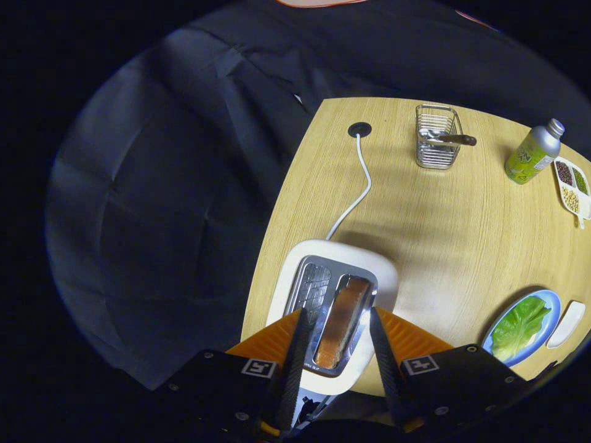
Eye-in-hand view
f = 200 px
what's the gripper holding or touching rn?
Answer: Looks like the bread in the toaster
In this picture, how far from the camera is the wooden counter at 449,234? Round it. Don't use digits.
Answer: Eleven inches.
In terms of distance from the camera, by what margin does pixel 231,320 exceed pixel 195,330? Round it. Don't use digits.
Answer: Six inches.
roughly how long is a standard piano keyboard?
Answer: About 1.2 metres
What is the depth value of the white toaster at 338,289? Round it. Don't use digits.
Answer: Seven inches.
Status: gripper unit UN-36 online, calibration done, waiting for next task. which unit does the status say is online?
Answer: The status says unit UN-36 is online.
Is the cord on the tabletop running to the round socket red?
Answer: No, that cord is white.
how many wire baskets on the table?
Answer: Just one
